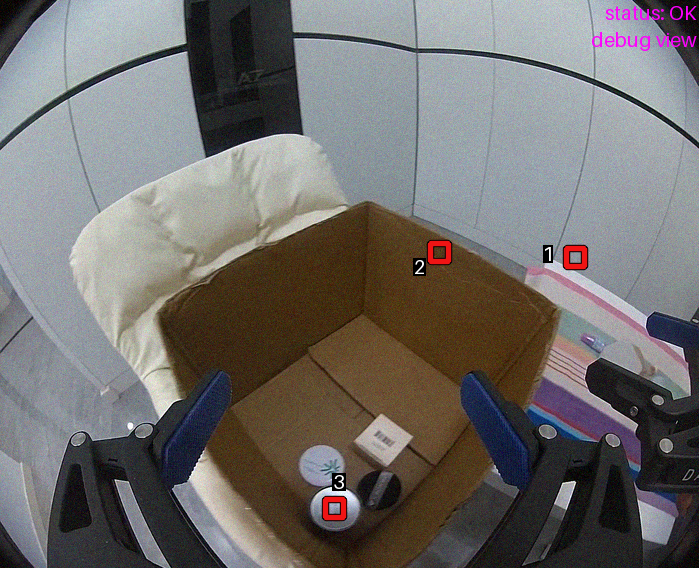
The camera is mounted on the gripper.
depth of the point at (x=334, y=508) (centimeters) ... 21.0
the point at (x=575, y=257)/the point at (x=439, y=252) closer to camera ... point at (x=439, y=252)
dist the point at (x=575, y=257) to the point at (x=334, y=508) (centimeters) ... 139.2
